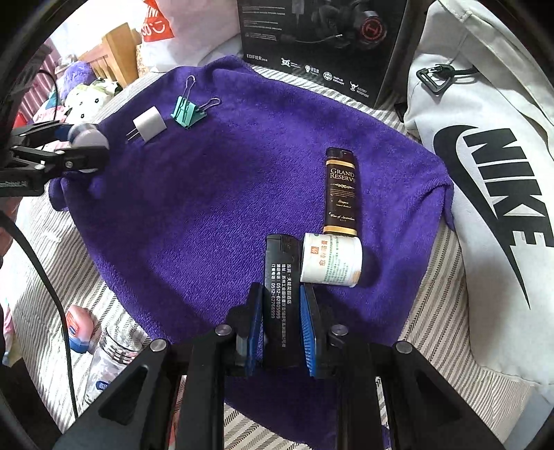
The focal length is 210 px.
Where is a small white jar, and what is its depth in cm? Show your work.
Position in the image: (331, 260)
Opposite edges: (302, 257), (362, 263)
Size in the image = √((362 − 302)² + (263 − 257)²) = 60 px
Actual size ≈ 3.2 cm
Depth = focal length × actual size ÷ size in the image = 210 × 3.2 ÷ 60 = 11.2 cm
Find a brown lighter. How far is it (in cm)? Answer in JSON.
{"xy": [341, 194], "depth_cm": 14.1}
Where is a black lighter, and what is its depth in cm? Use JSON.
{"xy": [281, 277], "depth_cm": 11.9}
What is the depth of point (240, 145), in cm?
17.1
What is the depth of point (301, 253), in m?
0.129
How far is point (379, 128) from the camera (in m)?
0.140
